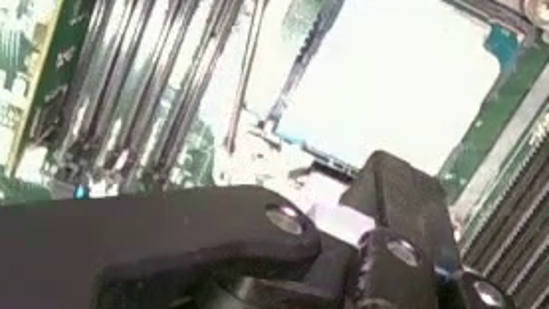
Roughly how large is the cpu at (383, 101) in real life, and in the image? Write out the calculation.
Physical span: about 4.9 cm
Endpoints: (347, 165), (441, 1)
Span in the image = sqrt((441 - 347)^2 + (165 - 1)^2) = 189 px
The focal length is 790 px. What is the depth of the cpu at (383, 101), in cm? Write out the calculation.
Distance from the camera = focal length * physical span / span in the image = 790 * 4.9 / 189 = 20.5 cm
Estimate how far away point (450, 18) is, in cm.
19.3
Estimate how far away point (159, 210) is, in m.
0.100
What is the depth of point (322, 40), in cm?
19.7
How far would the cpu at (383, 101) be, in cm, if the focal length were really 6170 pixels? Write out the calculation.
Distance from the camera = focal length * physical span / span in the image = 6170 * 4.9 / 189 = 160.0 cm
